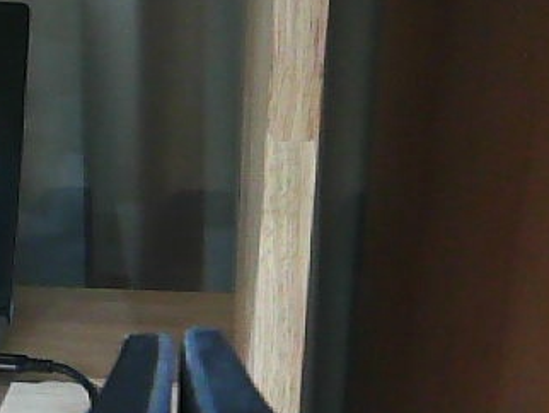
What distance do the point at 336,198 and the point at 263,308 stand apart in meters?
0.447

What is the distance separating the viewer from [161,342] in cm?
11.2

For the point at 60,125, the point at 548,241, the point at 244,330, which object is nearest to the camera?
the point at 244,330

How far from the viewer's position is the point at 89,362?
1.741 feet

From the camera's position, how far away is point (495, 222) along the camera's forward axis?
0.505 metres

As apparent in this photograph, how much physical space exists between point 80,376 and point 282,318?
22.4 cm

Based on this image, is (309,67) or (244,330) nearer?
(309,67)

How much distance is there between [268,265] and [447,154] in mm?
308

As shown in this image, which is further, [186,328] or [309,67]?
[186,328]

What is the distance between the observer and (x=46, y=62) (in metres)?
0.639

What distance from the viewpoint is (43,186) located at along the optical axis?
66.8cm

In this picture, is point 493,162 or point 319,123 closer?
point 319,123

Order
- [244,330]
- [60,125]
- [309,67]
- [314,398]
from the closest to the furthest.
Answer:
[309,67] < [244,330] < [60,125] < [314,398]

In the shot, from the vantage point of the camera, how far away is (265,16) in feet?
1.021

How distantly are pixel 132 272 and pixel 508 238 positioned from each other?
0.329 metres

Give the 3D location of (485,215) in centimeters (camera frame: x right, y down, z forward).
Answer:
(12.2, 0.5, 52.0)

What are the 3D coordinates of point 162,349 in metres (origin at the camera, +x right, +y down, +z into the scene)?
(-0.014, 0.019, 0.110)

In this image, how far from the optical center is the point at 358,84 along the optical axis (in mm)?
730

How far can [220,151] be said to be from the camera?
0.694 m

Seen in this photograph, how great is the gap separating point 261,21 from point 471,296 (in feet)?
0.922

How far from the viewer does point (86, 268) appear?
0.695m

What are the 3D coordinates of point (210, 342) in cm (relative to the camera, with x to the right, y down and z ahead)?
(-0.9, 1.8, 11.4)

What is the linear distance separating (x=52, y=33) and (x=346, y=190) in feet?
0.934
